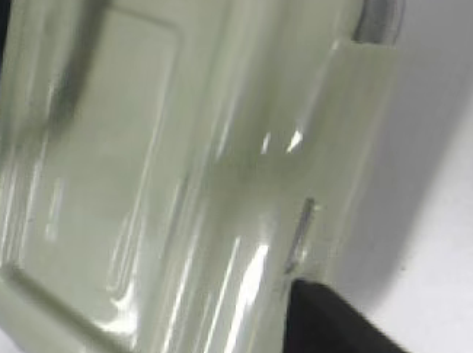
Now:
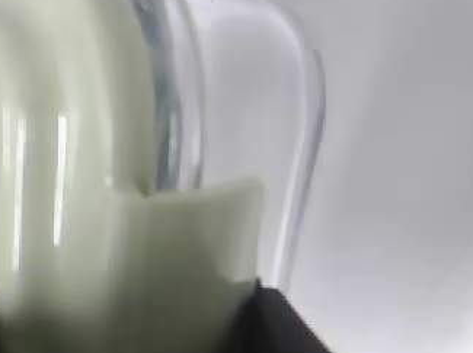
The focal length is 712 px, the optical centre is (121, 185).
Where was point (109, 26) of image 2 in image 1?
moved
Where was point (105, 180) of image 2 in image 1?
moved
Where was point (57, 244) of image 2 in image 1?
moved
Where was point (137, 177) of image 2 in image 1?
moved
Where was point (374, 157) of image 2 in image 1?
out of view
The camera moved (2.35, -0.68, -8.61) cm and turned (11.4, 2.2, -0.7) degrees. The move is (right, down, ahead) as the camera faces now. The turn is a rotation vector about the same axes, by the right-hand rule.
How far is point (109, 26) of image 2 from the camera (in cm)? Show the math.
In image 1: it moved, so can't triangulate
Estimated depth ≈ 9.2 cm
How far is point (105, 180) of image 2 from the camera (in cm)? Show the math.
In image 1: it moved, so can't triangulate
Estimated depth ≈ 9.0 cm
